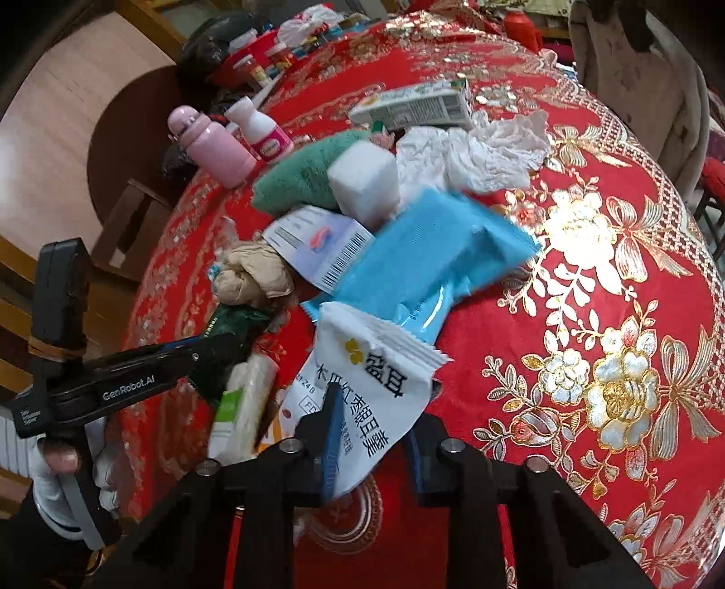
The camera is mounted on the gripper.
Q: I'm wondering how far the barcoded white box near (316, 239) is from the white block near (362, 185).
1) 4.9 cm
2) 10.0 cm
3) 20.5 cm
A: 1
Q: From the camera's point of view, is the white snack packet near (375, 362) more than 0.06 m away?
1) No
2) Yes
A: 2
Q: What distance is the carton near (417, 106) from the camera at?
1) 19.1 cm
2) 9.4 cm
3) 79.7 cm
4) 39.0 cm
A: 1
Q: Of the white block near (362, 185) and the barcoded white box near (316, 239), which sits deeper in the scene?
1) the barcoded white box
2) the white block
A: 1
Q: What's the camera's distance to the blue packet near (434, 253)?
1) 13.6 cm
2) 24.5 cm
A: 1
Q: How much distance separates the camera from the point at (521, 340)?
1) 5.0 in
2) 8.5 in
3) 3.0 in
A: 1
